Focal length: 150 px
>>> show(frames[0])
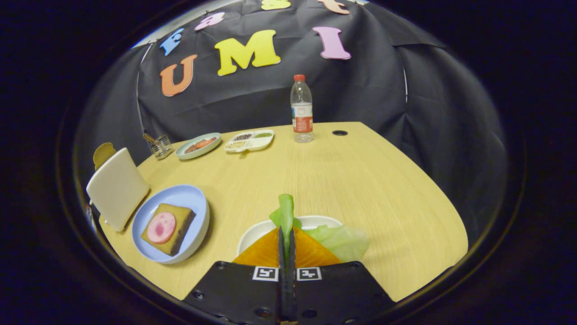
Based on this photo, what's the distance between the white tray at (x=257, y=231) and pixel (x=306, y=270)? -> 12.8 cm.
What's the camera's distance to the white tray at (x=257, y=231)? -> 17.2 cm.
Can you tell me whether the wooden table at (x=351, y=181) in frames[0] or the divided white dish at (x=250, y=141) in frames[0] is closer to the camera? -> The wooden table.
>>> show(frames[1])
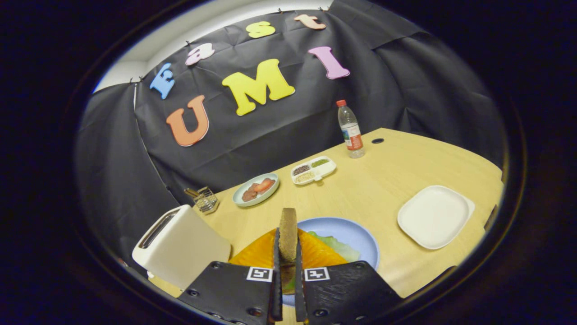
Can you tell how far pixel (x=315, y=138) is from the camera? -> 81.0 cm.
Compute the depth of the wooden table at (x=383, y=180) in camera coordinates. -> 32.2 cm.
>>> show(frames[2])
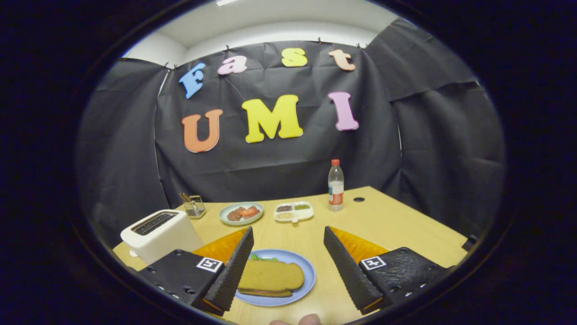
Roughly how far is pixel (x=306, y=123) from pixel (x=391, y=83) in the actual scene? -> 78.6 cm.
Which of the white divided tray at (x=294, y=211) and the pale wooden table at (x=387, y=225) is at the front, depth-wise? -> The pale wooden table.
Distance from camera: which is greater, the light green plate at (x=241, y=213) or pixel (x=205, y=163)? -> Pixel (x=205, y=163).
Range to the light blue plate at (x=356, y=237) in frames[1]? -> 19.3 cm.
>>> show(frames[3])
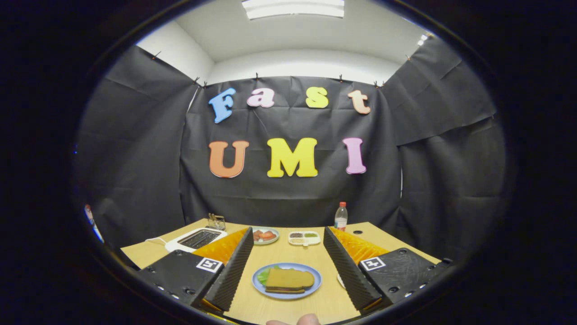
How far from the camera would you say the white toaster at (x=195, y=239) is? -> 29.3 cm.
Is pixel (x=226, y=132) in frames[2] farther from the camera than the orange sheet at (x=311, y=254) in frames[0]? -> Yes.
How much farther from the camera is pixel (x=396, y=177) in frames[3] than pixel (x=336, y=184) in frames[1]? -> 54.1 cm.
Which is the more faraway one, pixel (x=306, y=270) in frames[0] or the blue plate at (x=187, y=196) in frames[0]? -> The blue plate at (x=187, y=196) in frames[0].
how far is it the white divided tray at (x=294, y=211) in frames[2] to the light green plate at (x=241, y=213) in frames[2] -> 23.1 cm.
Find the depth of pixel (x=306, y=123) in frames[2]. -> 86.4 cm.
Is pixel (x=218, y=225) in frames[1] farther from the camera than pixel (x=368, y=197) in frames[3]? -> No.
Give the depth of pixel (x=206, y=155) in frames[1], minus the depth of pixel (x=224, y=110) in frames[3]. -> -26.7 cm.
